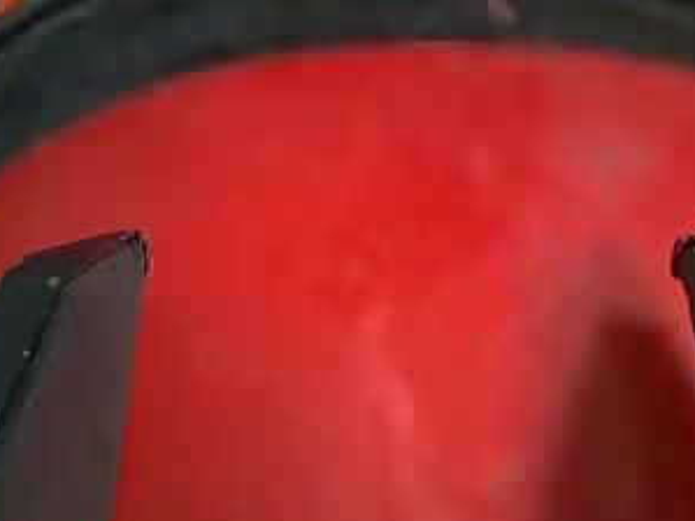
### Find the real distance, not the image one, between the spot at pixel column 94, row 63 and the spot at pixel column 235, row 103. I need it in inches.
roughly 0.8 inches

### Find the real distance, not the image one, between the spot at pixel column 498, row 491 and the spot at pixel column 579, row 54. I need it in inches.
roughly 2.9 inches

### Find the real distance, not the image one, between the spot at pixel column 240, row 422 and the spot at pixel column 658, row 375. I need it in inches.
roughly 1.9 inches

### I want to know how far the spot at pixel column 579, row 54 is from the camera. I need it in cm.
That's 14.3 centimetres.

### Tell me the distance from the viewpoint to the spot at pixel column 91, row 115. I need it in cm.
I'd estimate 12.8 centimetres.

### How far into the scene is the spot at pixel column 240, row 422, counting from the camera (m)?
I'd estimate 0.106 metres.

